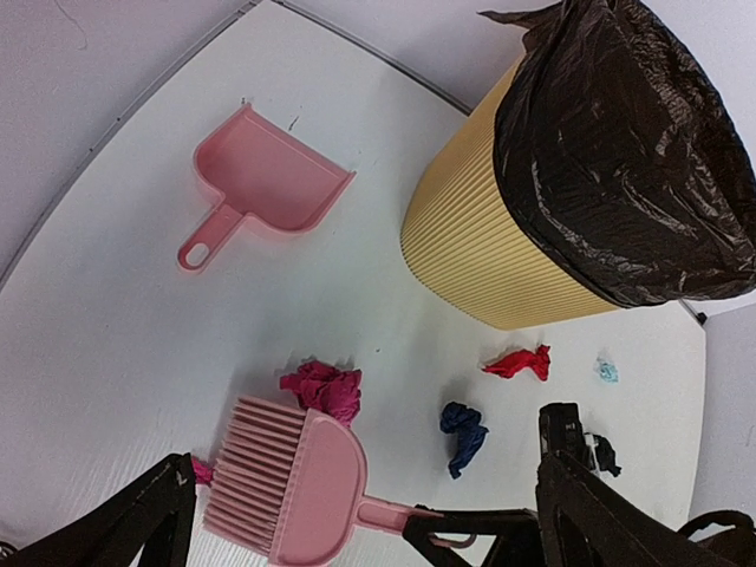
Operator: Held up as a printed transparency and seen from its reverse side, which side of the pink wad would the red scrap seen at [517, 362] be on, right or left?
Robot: Left.
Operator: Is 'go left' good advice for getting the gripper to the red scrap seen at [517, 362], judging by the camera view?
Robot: No.
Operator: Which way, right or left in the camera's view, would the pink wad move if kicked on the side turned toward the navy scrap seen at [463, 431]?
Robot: Left.
